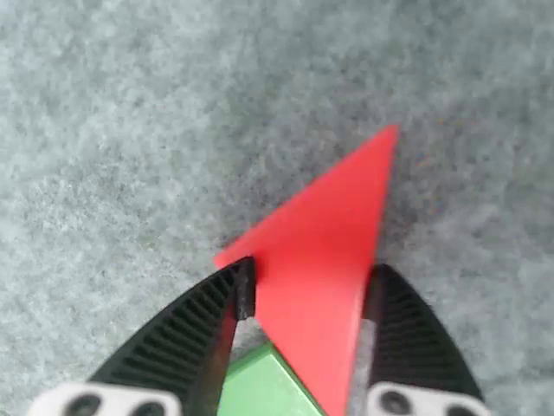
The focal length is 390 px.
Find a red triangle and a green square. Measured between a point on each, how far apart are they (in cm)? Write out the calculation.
Red triangle: pixel (312, 249), depth ≈ 11.3 cm
Green square: pixel (260, 386), depth ≈ 12.6 cm
Offset across the image ≈ 4.8 cm
Depth offset = 12.6 − 11.3 = 1.3 cm
Distance = √(offset across the image² + depth offset²) = √(4.8² + 1.3²) = 5.0 cm
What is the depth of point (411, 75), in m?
0.10
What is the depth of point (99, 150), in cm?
12.7
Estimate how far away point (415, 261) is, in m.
0.11
